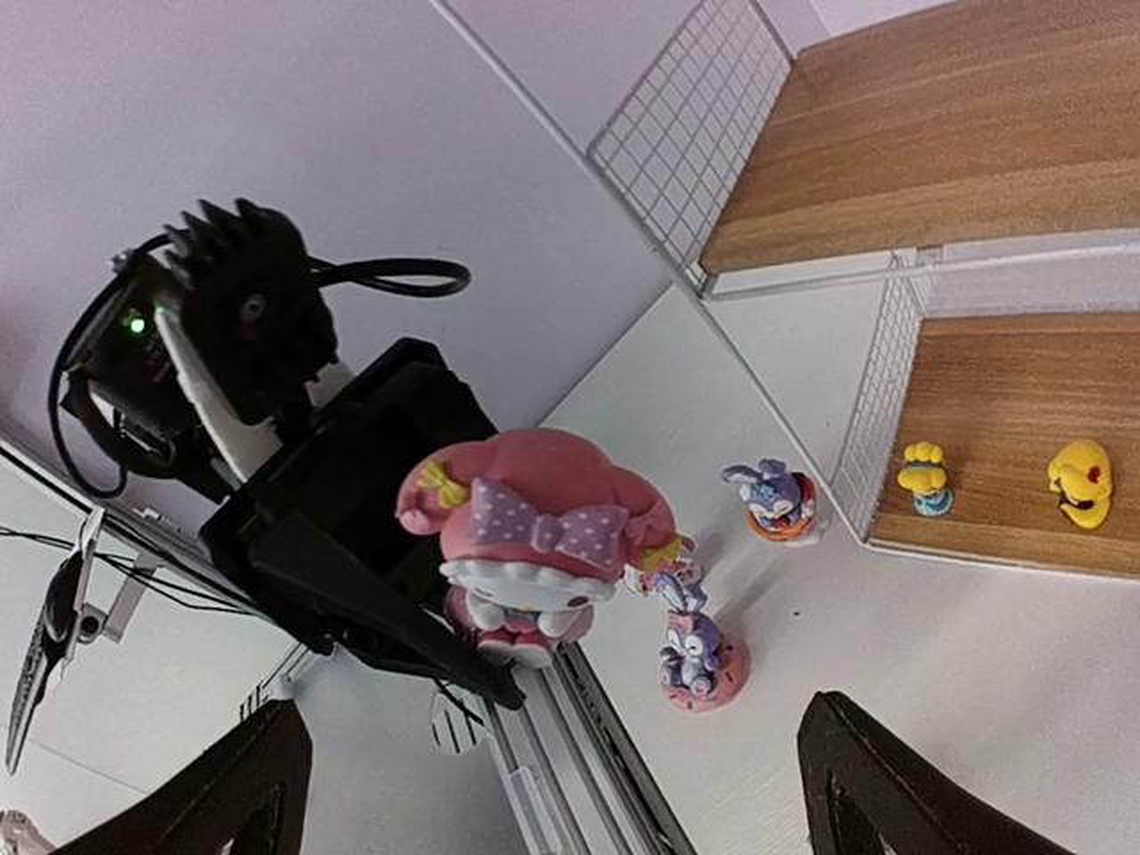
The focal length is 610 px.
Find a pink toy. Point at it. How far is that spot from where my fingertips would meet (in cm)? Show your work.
Where the fingertips would meet: at (553, 740), depth: about 9.3 cm
Pink toy: at (540, 524), depth: about 11.2 cm
Ahead = object depth - fingertip depth = 11.2 - 9.3 = 1.9 cm
Right of the fingertips: about -0.2 cm
Down from the fingertips: about -3.4 cm
Total distance = sqrt(ahead^2 + right^2 + down^2) = sqrt(1.9^2 + (-0.2)^2 + (-3.4)^2) = 3.9 cm
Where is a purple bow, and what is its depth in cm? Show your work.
Pixel: (504, 521)
Edges: (472, 510), (617, 539)
Size in pixels = sqrt((617 - 472)^2 + (539 - 510)^2) = 148 px
Actual size: about 2.8 cm
Distance from the camera = focal length * actual size / size in pixels = 610 * 2.8 / 148 = 11.5 cm
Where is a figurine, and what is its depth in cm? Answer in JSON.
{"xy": [1078, 471], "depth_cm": 23.6}
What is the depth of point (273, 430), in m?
0.182
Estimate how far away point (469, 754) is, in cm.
49.2
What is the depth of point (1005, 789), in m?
0.225
